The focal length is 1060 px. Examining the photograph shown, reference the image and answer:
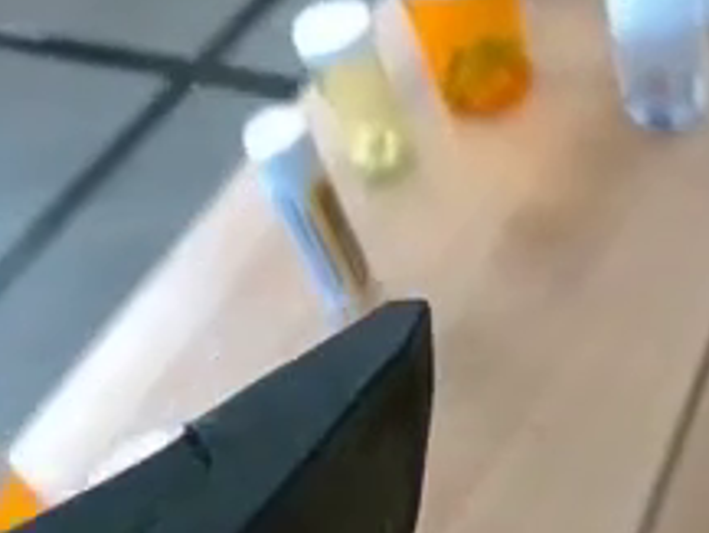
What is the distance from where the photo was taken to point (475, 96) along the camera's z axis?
396mm

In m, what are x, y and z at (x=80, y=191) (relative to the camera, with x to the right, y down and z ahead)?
(-0.492, -0.145, 2.113)

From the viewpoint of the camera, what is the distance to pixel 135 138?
85.66 inches

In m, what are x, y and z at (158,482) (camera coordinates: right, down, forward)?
(-0.012, 0.013, 0.072)

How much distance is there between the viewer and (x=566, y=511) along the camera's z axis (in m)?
0.284

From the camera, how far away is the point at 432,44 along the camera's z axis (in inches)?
15.14

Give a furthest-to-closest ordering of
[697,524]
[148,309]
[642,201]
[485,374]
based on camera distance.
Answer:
[697,524] → [148,309] → [642,201] → [485,374]

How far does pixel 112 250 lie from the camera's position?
1.974 m

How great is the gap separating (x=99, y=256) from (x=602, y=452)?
1.751 meters

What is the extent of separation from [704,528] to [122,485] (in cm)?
39.1

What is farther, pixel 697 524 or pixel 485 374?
pixel 697 524

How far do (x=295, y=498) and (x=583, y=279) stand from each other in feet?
0.899

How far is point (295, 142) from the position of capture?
1.015 feet

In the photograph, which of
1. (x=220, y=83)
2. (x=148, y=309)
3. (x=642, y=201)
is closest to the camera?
(x=642, y=201)

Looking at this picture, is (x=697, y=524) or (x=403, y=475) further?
(x=697, y=524)

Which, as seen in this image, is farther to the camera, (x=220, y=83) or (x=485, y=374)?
(x=220, y=83)

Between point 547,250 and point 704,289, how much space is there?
2.16 inches

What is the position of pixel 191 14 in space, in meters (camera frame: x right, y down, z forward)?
(-0.350, -0.559, 2.433)

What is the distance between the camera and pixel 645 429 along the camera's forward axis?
292 millimetres

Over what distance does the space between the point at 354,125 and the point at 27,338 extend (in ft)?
5.226

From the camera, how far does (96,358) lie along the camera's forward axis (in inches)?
14.96

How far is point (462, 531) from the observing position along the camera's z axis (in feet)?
0.957

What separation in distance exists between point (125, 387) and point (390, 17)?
7.67 inches
